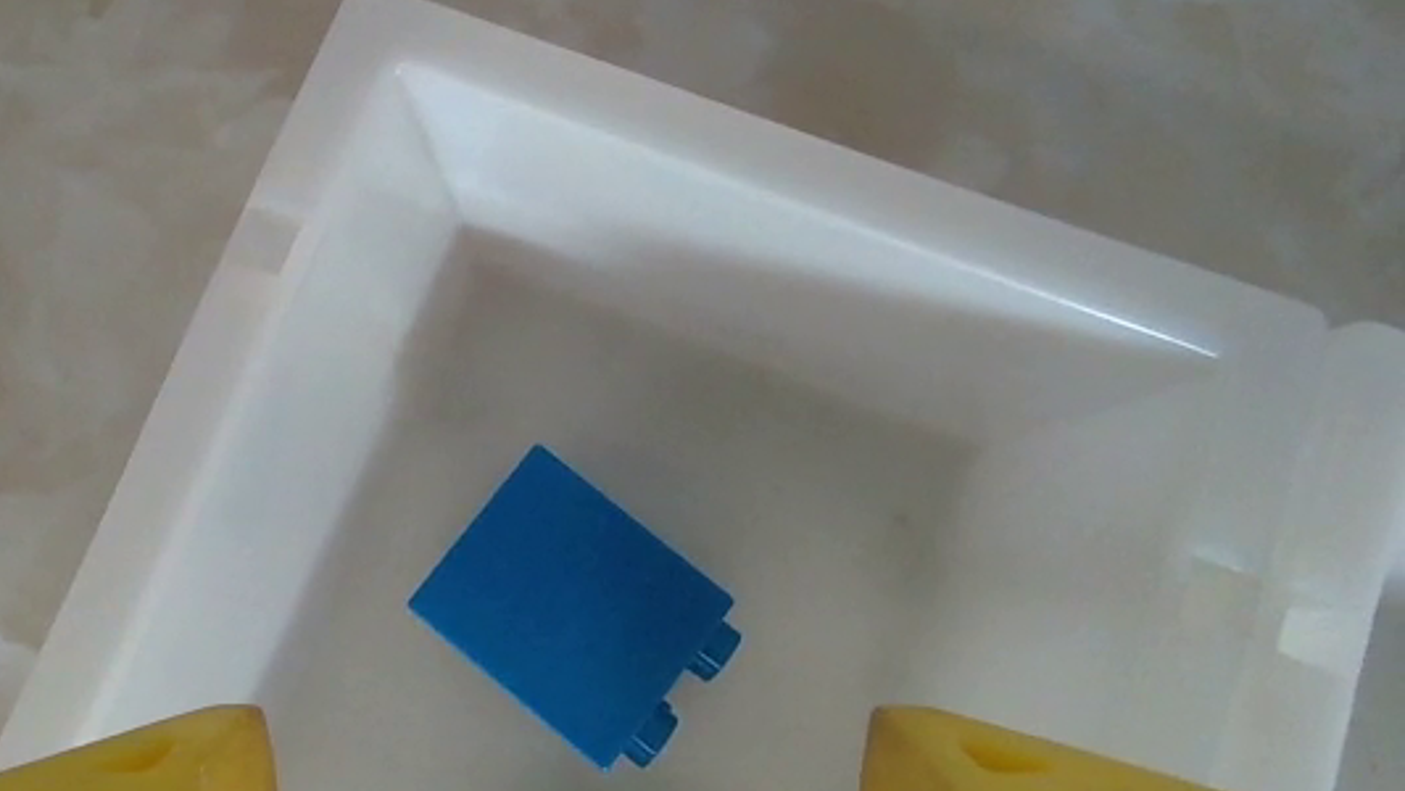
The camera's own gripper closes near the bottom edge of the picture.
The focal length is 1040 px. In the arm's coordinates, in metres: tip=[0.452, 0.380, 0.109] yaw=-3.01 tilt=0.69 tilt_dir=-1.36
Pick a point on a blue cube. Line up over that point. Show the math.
Blue cube: at (570, 605)
Going straight down, the gripper lands at: (592, 702)
Error right in the image: about -0.003 m
Error up in the image: about 0.015 m
Image right, in the arm's axes = (cos(yaw), sin(yaw)) = (cos(-3.01), sin(-3.01)) = (-0.991, -0.131)
Image up, in the arm's axes = (-sin(yaw), cos(yaw)) = (0.131, -0.991)
Move = error right * image right + error up * image up = -0.003 * (-0.991, -0.131) + 0.015 * (0.131, -0.991) = (0.005, -0.014) m
Target = tip + move = (0.452, 0.380) + (0.005, -0.014) = (0.457, 0.366) m
Length of the move = sqrt(0.005^2 + (-0.014)^2) = 0.015 m
Lined up already (within 0.02 m)? 0.015 < 0.02, so yes
